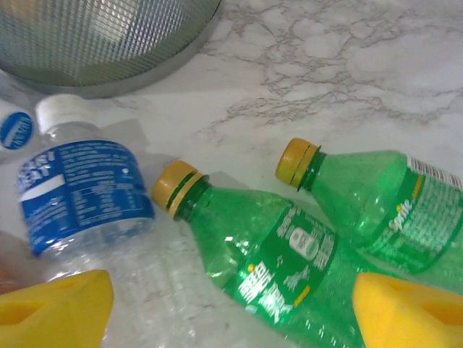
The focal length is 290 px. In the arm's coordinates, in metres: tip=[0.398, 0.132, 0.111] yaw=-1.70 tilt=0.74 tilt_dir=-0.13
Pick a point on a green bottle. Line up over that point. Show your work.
Green bottle: at (275, 261)
Going straight down, the gripper lands at: (233, 281)
Error right in the image: about 0.019 m
Error up in the image: about 0.009 m
Image right, in the arm's axes = (cos(yaw), sin(yaw)) = (cos(-1.70), sin(-1.70)) = (-0.129, -0.992)
Image up, in the arm's axes = (-sin(yaw), cos(yaw)) = (0.992, -0.129)
Move = error right * image right + error up * image up = 0.019 * (-0.129, -0.992) + 0.009 * (0.992, -0.129) = (0.006, -0.020) m
Goal = tip + move = (0.398, 0.132) + (0.006, -0.020) = (0.404, 0.112) m
Distance to move = sqrt(0.006^2 + (-0.020)^2) = 0.021 m
Lined up before the move (within 0.02 m)? 0.021 >= 0.02, so no
